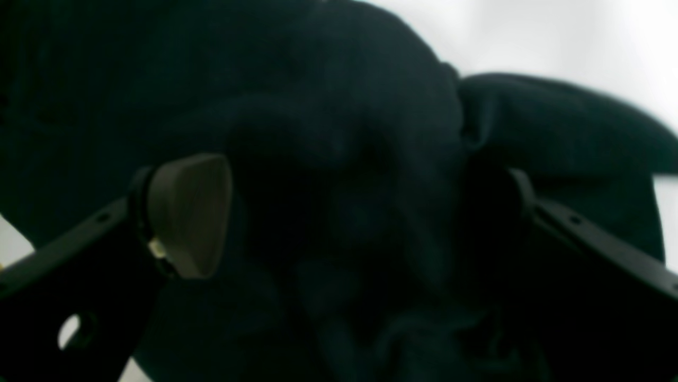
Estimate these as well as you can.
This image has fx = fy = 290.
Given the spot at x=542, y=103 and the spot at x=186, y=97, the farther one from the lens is the spot at x=186, y=97.
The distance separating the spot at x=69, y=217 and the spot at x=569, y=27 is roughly 0.23 m.
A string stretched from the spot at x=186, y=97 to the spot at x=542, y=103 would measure 0.13 m.
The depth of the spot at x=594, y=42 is 0.12 m.
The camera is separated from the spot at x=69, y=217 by 0.12 m.
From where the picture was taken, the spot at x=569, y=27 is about 0.12 m away.
